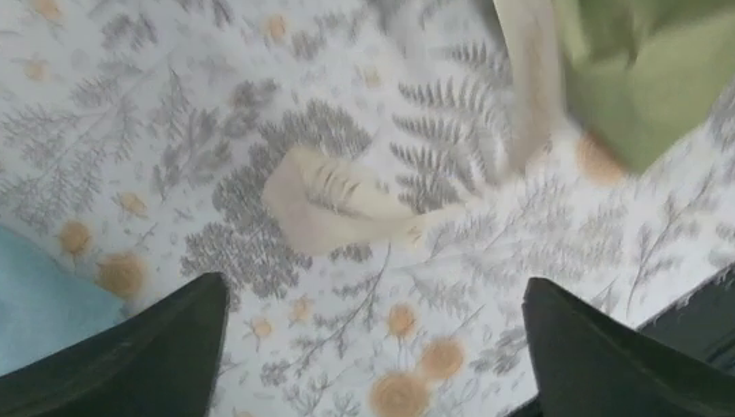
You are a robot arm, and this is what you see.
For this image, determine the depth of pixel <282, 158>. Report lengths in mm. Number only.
377
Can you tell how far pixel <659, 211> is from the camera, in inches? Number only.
14.8
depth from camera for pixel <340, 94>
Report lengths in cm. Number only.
37.0
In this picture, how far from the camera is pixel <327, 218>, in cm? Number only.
38.2
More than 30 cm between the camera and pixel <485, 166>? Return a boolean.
true
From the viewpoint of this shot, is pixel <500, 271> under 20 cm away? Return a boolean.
false
